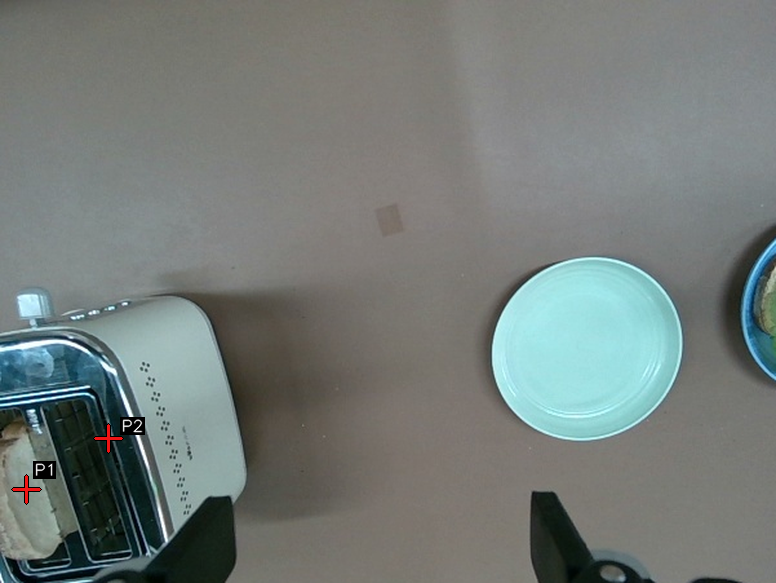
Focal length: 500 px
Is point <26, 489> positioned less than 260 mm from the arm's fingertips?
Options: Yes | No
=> No
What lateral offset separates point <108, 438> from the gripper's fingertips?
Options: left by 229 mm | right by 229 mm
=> left by 229 mm
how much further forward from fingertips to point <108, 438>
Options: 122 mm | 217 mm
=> 217 mm
